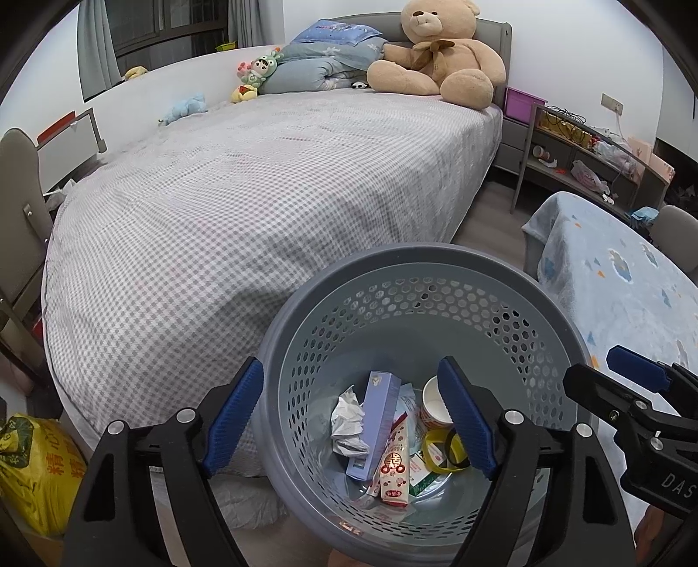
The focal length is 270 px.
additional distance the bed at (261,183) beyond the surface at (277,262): 34 mm
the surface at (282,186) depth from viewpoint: 244 mm
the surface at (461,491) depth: 274 mm
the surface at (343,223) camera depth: 263 mm
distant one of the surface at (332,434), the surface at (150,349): the surface at (332,434)
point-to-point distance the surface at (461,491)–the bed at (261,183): 452 mm
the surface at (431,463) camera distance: 297 mm
